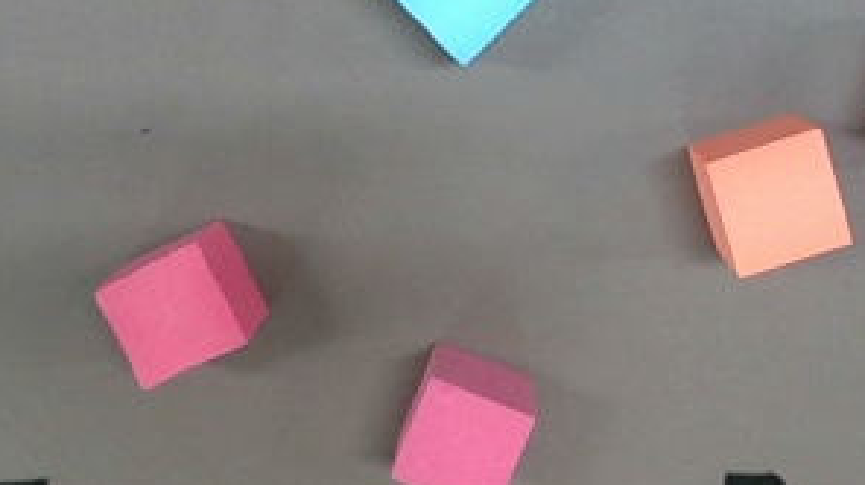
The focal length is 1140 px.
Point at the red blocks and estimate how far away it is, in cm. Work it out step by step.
Pixel: (466, 428)
Edge pixels: (409, 408), (524, 451)
Size in pixels = √((524 − 409)² + (451 − 408)²) = 123 px
Actual size ≈ 6.4 cm
Distance from the camera = focal length × actual size ÷ size in pixels = 1140 × 6.4 ÷ 123 = 59.3 cm
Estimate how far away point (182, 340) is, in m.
0.579
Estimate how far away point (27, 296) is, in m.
0.640
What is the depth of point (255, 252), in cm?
63.6
